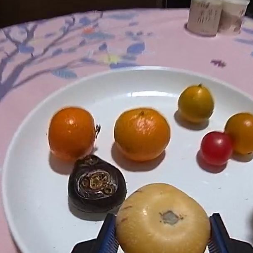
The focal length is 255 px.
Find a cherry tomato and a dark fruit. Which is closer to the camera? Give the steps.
Cherry tomato: pixel (216, 147), depth ≈ 21.5 cm
Dark fruit: pixel (96, 182), depth ≈ 17.7 cm
Depths: 17.7 < 21.5
Closer to the camera: dark fruit
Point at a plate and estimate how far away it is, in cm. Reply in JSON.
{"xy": [29, 184], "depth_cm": 18.2}
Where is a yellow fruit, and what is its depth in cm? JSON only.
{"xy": [163, 227], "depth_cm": 10.3}
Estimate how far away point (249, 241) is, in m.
0.180
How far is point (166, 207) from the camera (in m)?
0.109
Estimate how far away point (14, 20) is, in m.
0.961
